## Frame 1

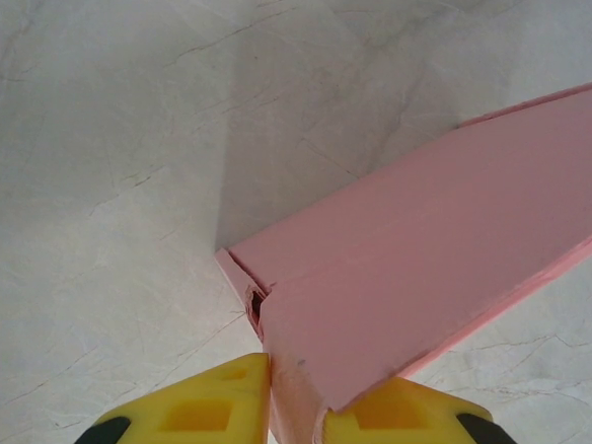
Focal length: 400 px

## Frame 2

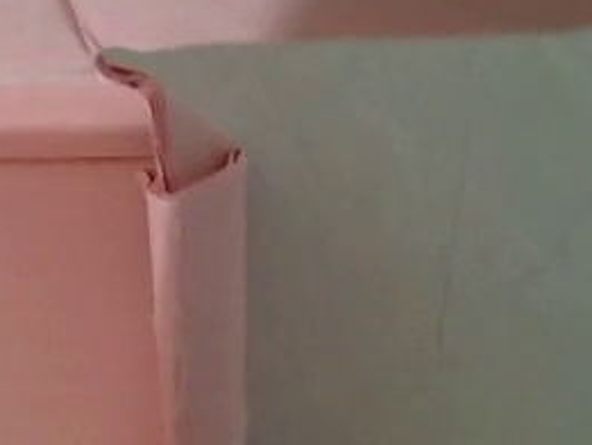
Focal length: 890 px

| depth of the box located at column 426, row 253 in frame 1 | 0.10 m. |
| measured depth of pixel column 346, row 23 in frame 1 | 0.21 m. |
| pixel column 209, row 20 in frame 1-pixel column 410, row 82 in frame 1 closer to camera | Pixel column 209, row 20 in frame 1. |
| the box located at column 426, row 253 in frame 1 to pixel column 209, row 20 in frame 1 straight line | 0.16 m. |
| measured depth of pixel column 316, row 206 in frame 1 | 0.20 m. |
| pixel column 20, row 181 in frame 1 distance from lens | 0.17 m. |
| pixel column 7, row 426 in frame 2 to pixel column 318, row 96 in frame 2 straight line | 0.05 m. |
